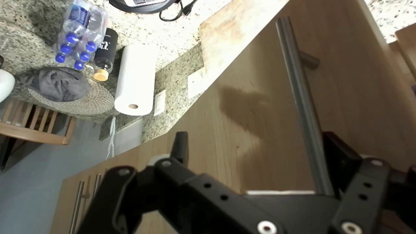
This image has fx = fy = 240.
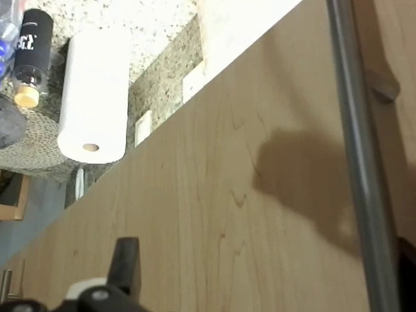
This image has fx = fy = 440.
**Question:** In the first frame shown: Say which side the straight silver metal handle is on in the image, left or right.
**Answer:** left

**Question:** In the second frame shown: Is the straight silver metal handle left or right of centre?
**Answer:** right

